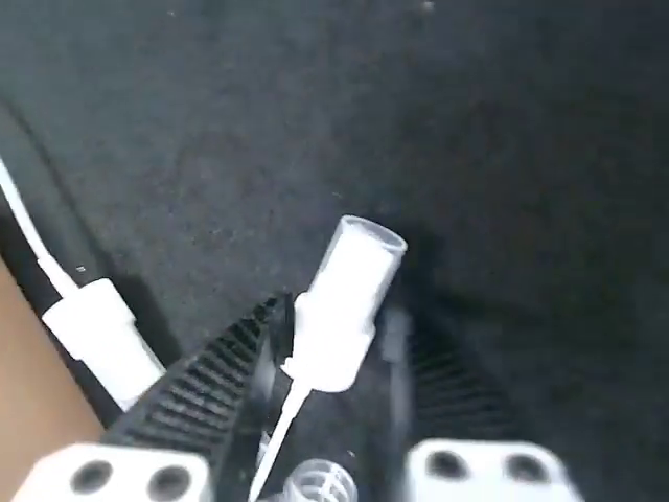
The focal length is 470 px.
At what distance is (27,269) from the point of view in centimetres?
17.1

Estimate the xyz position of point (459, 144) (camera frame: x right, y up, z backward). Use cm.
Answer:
(2.8, 2.5, -11.2)

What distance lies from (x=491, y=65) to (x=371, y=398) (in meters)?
0.092

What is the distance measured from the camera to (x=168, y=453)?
0.078 metres

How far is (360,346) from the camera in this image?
118 mm

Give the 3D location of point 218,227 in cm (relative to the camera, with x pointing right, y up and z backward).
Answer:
(-3.7, 0.7, -14.0)

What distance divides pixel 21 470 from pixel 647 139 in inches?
8.29

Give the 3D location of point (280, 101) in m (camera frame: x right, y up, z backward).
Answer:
(-0.017, 0.040, -0.126)

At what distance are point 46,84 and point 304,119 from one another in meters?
0.091

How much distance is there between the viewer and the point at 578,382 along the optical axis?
11.4 centimetres

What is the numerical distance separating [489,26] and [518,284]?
60mm

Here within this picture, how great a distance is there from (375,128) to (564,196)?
0.155 feet

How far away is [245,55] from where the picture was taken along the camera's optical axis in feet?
0.415

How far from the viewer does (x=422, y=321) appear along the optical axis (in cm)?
12.3

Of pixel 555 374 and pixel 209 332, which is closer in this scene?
pixel 555 374

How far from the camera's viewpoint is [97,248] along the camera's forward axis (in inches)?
6.20

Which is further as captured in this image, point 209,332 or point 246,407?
point 209,332

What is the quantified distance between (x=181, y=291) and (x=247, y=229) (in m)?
0.033

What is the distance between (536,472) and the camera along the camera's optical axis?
0.078m

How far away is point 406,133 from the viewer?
11.6 centimetres
